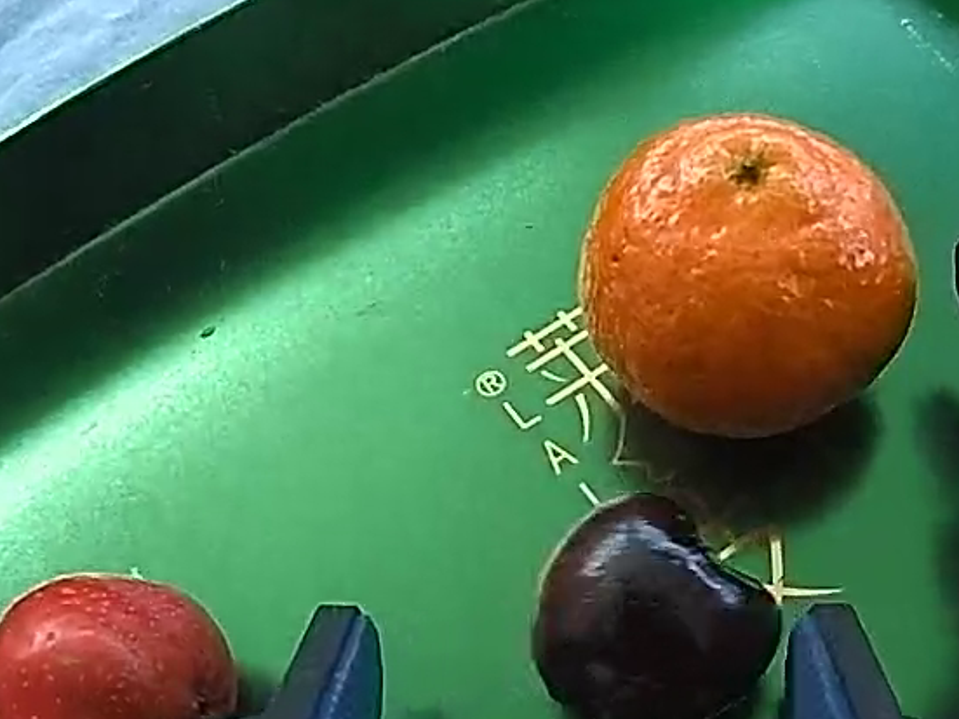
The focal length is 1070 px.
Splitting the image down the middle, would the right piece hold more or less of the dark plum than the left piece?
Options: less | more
more
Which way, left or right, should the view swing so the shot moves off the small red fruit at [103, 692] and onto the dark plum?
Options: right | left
right
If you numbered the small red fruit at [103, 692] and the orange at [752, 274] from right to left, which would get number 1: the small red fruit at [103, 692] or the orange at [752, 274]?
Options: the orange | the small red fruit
the orange
